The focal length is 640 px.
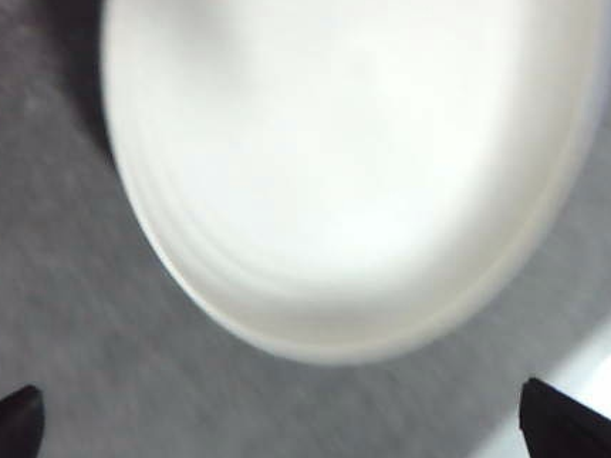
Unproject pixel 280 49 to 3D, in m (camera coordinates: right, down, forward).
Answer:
(-0.008, -0.059, 0.214)

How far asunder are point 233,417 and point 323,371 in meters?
0.043

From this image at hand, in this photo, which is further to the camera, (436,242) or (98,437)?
(436,242)

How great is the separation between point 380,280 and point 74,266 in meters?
0.118

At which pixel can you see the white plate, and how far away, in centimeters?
[353, 117], 23.6 centimeters

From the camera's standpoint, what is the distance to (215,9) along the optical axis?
198 millimetres

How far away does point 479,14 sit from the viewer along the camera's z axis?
250 mm

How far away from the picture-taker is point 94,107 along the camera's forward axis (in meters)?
0.203

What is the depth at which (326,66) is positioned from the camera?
22.4cm

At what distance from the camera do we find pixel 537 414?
0.372 ft

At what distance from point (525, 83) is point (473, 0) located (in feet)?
0.140

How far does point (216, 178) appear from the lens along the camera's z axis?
21.6 cm

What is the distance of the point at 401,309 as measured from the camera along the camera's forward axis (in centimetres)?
26.2

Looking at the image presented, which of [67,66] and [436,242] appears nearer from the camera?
[67,66]

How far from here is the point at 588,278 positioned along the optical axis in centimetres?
34.8

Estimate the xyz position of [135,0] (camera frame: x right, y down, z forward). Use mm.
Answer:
(-47, -63, 179)

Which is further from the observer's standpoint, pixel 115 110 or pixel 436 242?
pixel 436 242

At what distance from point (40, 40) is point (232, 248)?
90 millimetres
